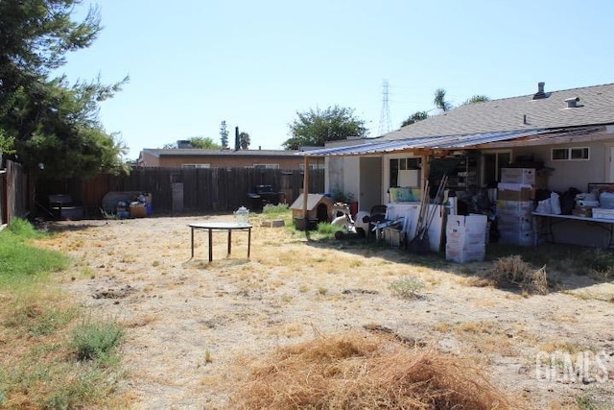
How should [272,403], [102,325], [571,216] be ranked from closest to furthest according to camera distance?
[272,403] → [102,325] → [571,216]

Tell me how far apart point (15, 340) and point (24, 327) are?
36cm

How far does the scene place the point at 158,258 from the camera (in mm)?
10219

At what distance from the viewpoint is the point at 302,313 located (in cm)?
621

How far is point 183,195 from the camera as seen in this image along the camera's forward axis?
22328mm

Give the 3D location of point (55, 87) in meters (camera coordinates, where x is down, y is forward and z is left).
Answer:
(-3.60, 16.28, 7.75)

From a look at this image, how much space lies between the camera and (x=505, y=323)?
579cm

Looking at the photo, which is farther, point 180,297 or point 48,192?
point 48,192

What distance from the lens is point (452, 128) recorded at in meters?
15.7

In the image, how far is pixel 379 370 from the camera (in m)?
3.52

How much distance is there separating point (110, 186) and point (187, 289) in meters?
14.8

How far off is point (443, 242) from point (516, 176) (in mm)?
2075

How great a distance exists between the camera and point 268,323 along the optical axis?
5781mm

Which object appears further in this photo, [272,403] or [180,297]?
[180,297]

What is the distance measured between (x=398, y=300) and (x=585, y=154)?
659cm

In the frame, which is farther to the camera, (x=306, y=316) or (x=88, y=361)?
(x=306, y=316)

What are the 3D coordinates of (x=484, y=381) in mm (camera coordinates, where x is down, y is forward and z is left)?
(1186, 3555, -1189)

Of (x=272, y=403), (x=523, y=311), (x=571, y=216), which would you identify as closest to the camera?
(x=272, y=403)

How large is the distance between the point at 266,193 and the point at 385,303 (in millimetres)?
16099

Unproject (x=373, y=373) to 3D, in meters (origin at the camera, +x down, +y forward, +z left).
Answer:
(1.11, 3.48, -0.44)

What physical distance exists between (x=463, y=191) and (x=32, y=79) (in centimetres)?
1313

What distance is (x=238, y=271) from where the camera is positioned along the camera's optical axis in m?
8.88

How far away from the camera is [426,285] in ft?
25.5
